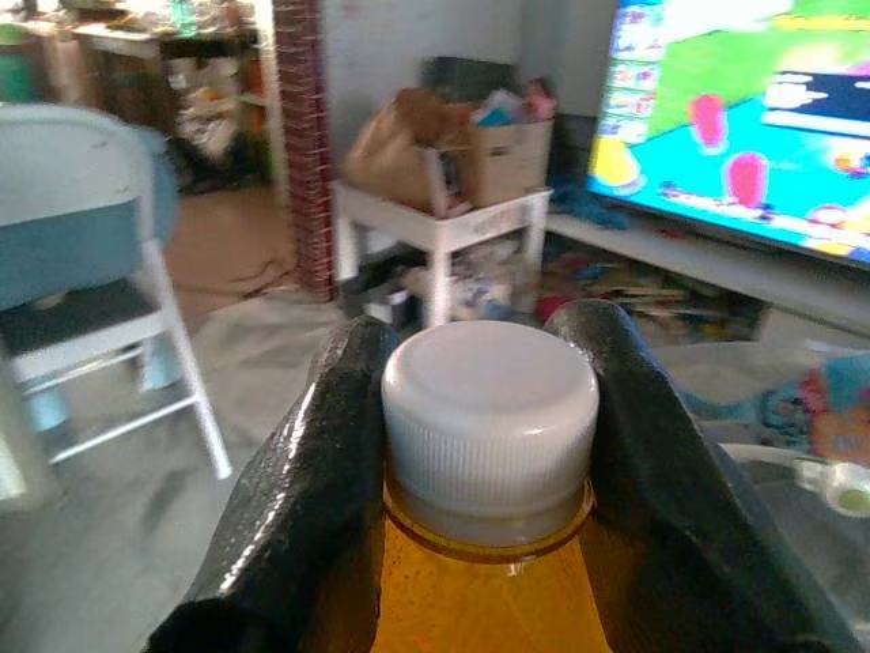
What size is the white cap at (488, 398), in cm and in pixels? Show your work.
Actual span ≈ 3.2 cm
Edges: (472, 541), (498, 322)
Span in pixels = √((498 − 472)² + (541 − 322)²) = 221 px
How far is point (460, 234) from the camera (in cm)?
137.9
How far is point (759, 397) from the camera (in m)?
0.984
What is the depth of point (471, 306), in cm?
148.8
